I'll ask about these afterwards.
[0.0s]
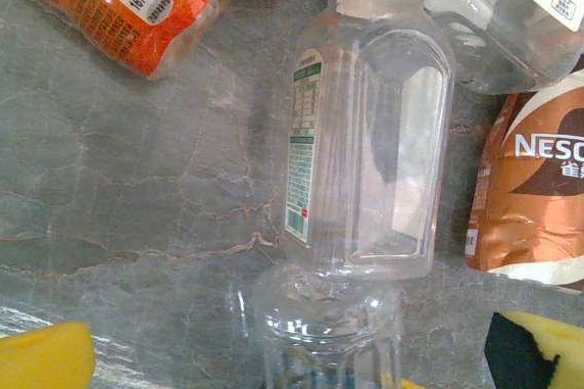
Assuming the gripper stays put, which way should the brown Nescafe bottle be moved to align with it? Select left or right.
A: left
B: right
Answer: A: left
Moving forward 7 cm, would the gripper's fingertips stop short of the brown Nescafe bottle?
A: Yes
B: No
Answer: A: Yes
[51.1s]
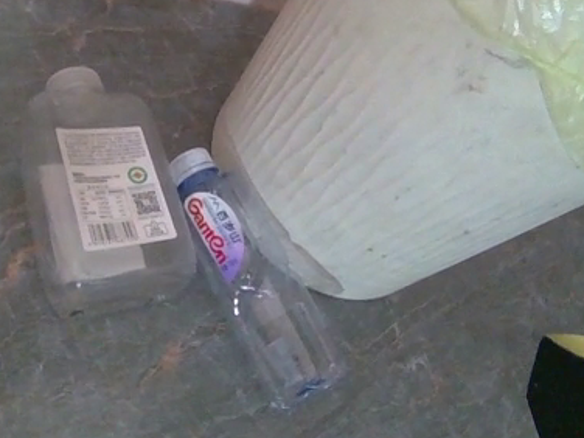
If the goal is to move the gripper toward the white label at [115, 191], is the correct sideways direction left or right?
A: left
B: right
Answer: A: left
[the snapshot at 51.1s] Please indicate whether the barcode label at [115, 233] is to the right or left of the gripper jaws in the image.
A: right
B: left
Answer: B: left
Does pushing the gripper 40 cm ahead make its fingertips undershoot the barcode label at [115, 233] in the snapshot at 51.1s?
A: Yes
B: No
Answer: B: No
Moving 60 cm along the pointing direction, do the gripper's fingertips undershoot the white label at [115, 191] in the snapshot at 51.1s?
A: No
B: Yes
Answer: A: No
